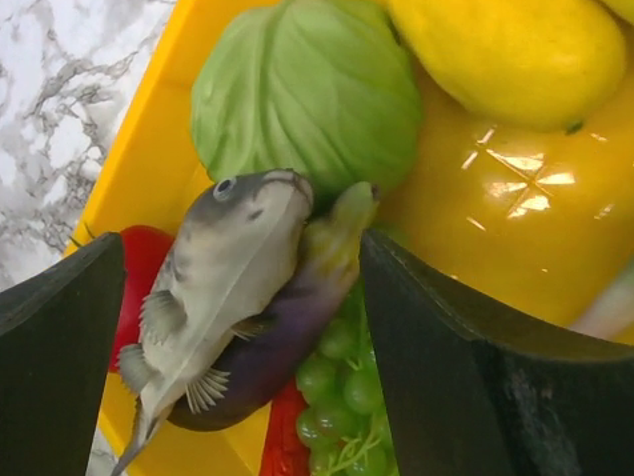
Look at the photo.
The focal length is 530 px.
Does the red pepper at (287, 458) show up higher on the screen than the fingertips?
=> no
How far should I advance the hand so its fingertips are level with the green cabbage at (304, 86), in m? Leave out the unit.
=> 0.073
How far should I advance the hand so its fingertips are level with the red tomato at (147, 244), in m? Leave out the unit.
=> 0.077
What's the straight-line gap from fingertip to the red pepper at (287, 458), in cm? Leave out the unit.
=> 15.3
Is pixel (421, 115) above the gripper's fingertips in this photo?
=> yes
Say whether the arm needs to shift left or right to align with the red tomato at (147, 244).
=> left
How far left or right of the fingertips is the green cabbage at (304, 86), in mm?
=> right: 23
